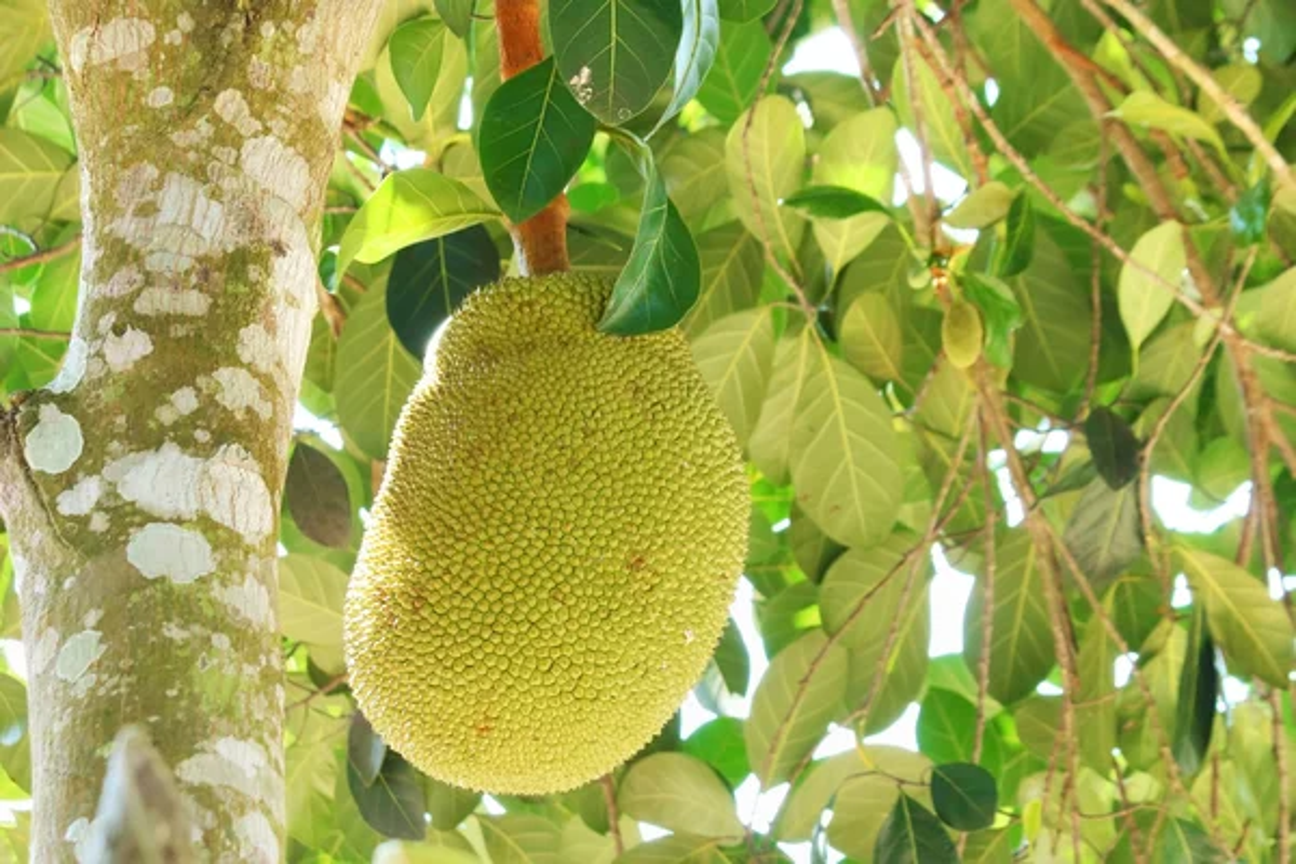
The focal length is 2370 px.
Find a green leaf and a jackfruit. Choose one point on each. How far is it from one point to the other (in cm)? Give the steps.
Green leaf: pixel (845, 454), depth ≈ 190.5 cm
Jackfruit: pixel (543, 543), depth ≈ 149.0 cm
Gap in the image plane ≈ 23.0 cm
Depth gap = 190.5 - 149.0 = 41.5 cm
Straight-line distance = sqrt(gap in the image plane^2 + depth gap^2) = sqrt(23.0^2 + 41.5^2) = 47.4 cm
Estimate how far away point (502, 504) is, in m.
1.51
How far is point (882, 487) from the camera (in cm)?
190.6
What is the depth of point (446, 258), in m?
1.80
